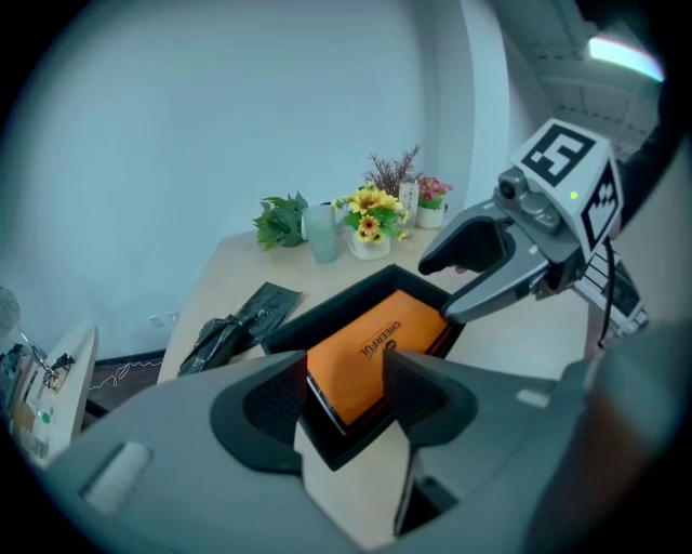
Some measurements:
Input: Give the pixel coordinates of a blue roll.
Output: Not in frame
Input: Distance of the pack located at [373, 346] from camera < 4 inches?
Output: Nope
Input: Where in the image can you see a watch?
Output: Watch not found
